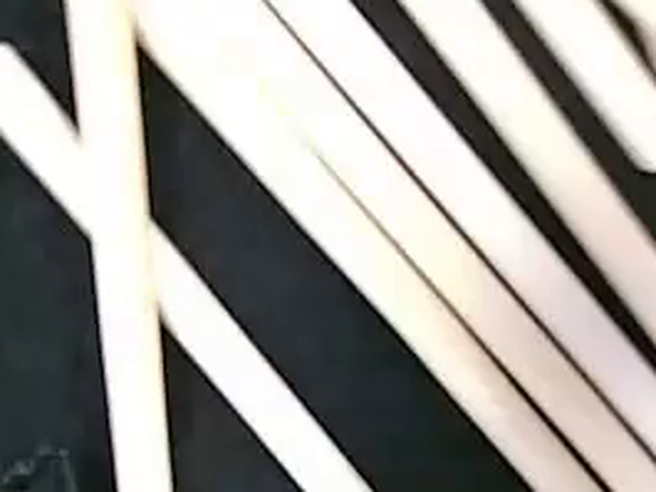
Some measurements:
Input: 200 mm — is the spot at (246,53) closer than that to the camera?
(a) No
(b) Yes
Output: b
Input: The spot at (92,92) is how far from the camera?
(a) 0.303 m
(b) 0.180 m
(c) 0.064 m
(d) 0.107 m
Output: d
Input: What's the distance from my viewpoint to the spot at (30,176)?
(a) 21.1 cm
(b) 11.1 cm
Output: b
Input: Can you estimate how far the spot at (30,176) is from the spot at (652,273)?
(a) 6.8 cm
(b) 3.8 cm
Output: a
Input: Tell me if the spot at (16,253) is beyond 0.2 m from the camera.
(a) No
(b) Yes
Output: a
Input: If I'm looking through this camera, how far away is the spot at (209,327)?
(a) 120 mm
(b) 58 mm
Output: a
